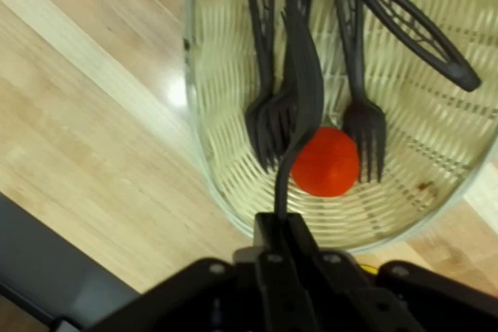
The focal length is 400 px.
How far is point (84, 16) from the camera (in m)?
0.272
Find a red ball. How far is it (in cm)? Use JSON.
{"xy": [326, 164], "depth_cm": 24.8}
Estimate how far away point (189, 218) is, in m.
0.365
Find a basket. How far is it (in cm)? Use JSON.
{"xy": [434, 137], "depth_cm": 23.1}
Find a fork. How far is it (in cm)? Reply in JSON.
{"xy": [365, 131], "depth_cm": 25.3}
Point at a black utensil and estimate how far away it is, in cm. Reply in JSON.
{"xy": [309, 82], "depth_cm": 14.9}
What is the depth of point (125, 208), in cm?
37.6
